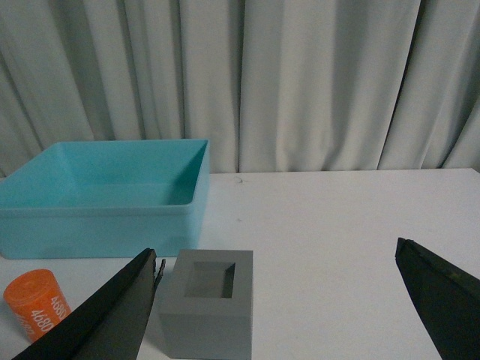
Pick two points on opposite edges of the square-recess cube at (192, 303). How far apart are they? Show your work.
Physical size ≈ 8.9 cm
Edge pixels: (160, 303), (251, 305)
Size in pixels = √((251 − 160)² + (305 − 303)²) = 91 px
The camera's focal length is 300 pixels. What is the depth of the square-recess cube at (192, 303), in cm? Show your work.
Depth = focal length × physical size ÷ size in pixels = 300 × 8.9 ÷ 91 = 29.3 cm
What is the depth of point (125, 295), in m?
0.08
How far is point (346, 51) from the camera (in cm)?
55.4
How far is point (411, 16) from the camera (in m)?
0.50
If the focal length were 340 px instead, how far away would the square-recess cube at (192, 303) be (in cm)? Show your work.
Depth = focal length × physical size ÷ size in pixels = 340 × 8.9 ÷ 91 = 33.3 cm
